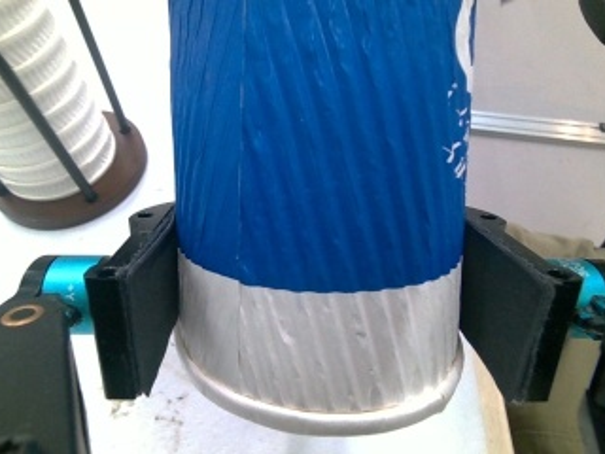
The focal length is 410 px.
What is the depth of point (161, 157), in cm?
30.1
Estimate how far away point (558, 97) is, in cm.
105.9
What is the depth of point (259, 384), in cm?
7.4
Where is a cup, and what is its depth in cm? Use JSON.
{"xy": [318, 142], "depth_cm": 6.3}
